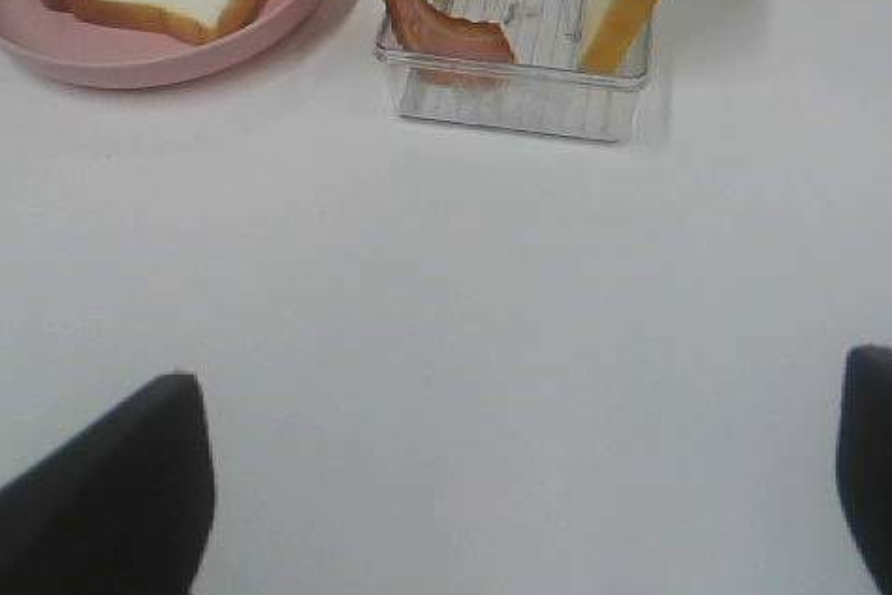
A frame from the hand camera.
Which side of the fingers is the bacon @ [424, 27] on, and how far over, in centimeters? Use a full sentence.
Lining my fingers up with the bacon @ [424, 27] takes a sideways move of 3.5 centimeters to the left.

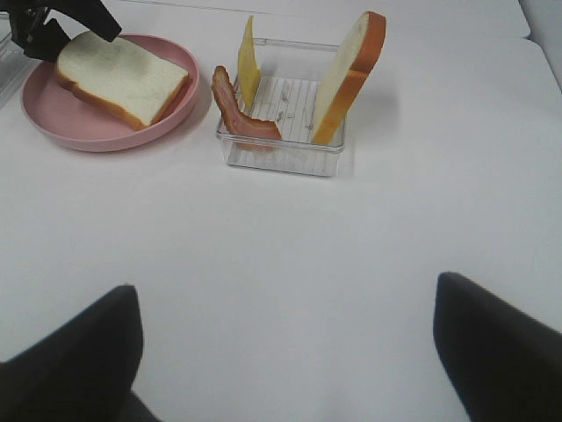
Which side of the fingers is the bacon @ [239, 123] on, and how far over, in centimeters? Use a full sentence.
Lining my fingers up with the bacon @ [239, 123] takes a sideways move of 3.7 centimeters to the left.

